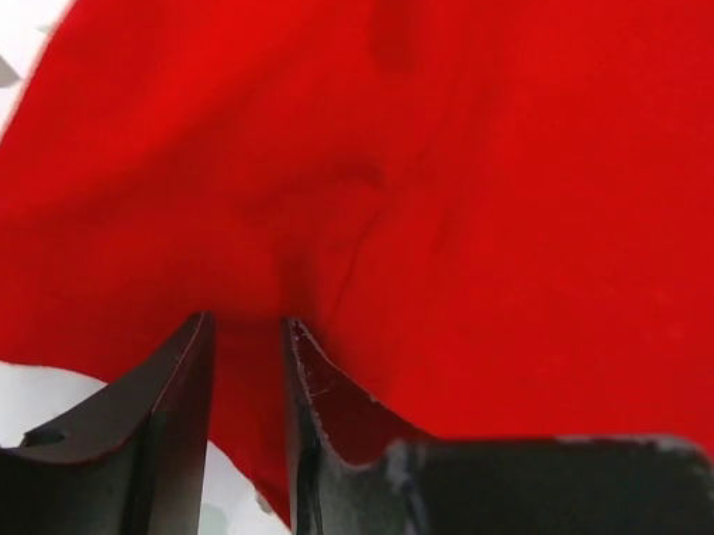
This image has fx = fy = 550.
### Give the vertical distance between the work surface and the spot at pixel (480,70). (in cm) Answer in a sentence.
The spot at pixel (480,70) is 0.0 centimetres above the work surface.

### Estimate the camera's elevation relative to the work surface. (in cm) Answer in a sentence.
The lens's height over the work surface is 15.3 centimetres.

